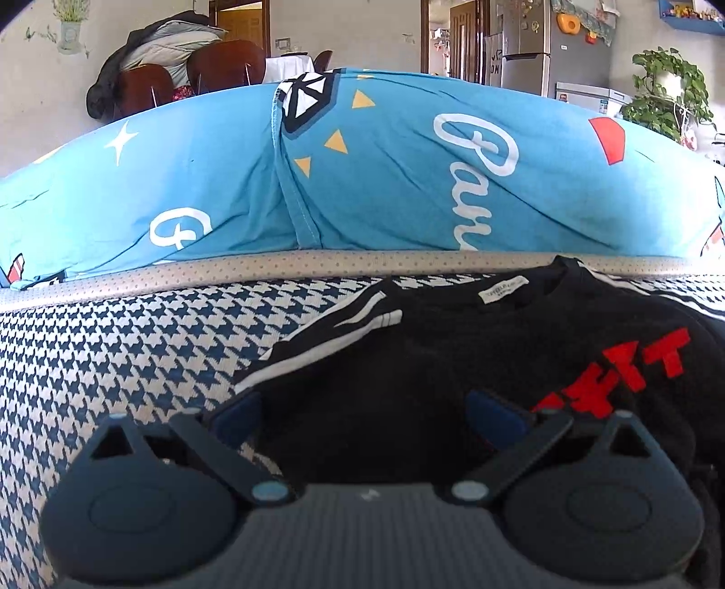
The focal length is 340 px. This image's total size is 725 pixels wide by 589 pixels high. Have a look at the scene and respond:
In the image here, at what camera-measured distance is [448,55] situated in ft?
11.276

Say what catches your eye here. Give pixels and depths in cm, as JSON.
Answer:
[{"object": "bright blue cotton sheet", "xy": [385, 181], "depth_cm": 27.9}, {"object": "black shirt", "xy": [453, 344], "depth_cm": 20.3}, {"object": "sofa seat", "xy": [113, 362], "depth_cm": 20.2}]

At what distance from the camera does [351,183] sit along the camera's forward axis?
0.278 m

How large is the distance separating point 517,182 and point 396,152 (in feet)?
0.392

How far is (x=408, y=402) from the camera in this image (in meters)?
0.169

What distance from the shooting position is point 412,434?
0.156 meters

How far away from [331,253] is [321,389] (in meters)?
0.142

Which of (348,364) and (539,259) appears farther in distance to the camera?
(539,259)

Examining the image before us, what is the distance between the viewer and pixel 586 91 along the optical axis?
1253mm

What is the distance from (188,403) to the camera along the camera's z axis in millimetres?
181

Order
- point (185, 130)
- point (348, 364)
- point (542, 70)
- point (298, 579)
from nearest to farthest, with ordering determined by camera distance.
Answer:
point (298, 579), point (348, 364), point (185, 130), point (542, 70)

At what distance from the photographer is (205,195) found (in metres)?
0.273

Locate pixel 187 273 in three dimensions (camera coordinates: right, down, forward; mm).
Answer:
(-167, -36, 278)

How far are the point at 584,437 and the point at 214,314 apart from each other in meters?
0.250

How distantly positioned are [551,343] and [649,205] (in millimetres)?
284

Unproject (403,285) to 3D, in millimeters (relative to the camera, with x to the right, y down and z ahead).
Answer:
(28, -22, 272)

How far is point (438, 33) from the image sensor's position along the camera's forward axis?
10.350ft

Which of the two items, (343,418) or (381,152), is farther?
(381,152)
